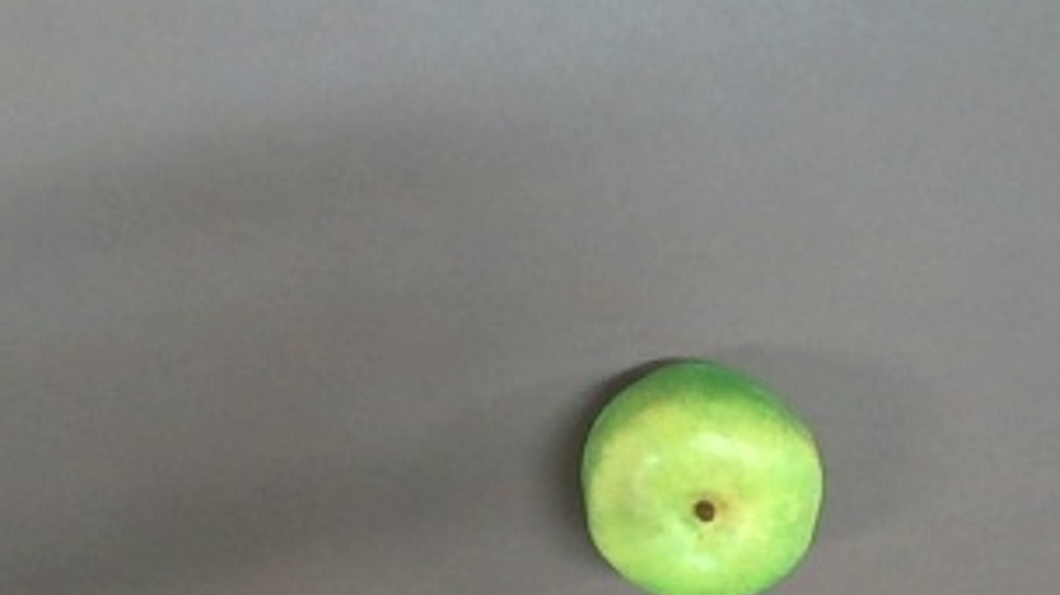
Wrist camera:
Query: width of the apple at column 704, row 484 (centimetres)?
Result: 8.3
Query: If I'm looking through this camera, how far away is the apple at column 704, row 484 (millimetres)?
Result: 444
